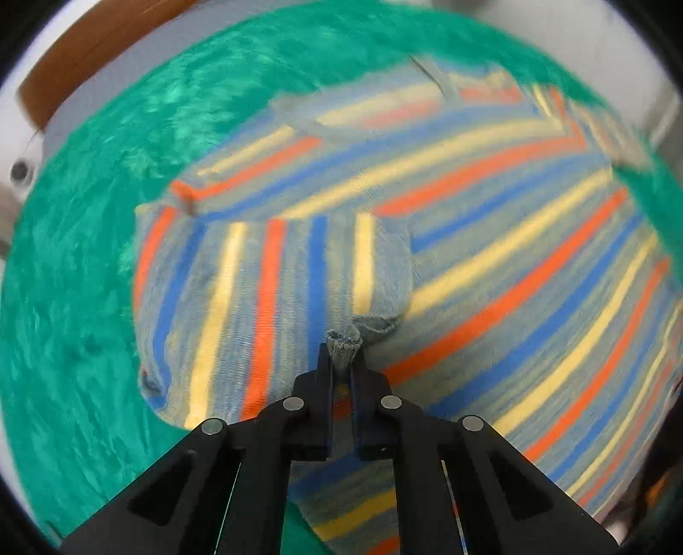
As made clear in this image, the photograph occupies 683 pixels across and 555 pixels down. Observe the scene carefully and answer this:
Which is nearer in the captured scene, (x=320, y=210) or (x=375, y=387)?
(x=375, y=387)

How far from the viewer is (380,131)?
17.2 centimetres

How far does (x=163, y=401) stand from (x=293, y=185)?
0.152 metres

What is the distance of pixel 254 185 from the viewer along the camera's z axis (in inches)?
6.57

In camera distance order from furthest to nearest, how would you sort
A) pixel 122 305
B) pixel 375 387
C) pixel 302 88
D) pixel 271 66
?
pixel 271 66 > pixel 302 88 > pixel 122 305 > pixel 375 387

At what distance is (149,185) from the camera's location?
0.191 meters

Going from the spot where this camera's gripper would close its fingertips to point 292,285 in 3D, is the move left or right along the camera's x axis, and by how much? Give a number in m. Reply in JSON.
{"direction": "left", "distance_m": 0.023}

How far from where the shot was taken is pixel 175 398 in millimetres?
108

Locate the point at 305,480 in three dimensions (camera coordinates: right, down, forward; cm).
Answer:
(-1.6, 9.5, 10.0)

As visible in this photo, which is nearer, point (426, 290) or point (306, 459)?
point (306, 459)

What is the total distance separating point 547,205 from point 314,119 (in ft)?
0.624

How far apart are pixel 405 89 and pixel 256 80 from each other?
0.178 meters

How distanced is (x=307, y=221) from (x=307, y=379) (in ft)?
0.299

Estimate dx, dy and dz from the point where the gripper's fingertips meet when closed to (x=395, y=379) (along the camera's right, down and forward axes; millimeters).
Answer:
(26, 9, -17)

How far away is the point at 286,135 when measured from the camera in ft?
0.597

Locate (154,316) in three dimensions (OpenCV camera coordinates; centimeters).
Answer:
(-10.2, 1.8, 12.0)

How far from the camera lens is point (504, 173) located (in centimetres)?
14.7

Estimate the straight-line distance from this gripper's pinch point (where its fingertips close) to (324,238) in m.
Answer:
0.060

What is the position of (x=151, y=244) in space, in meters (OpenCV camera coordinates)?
(-0.117, -0.024, 0.134)

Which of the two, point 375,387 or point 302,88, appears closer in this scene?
point 375,387

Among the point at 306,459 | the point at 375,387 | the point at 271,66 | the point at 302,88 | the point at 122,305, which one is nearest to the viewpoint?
the point at 306,459

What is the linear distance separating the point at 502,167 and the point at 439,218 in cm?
7.7

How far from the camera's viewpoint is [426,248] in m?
0.133

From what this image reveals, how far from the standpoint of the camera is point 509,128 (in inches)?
6.42

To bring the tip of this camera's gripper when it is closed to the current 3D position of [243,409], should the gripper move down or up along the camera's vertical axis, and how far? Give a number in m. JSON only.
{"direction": "down", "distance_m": 0.024}

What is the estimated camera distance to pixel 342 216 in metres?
0.146

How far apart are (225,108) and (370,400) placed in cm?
29.8
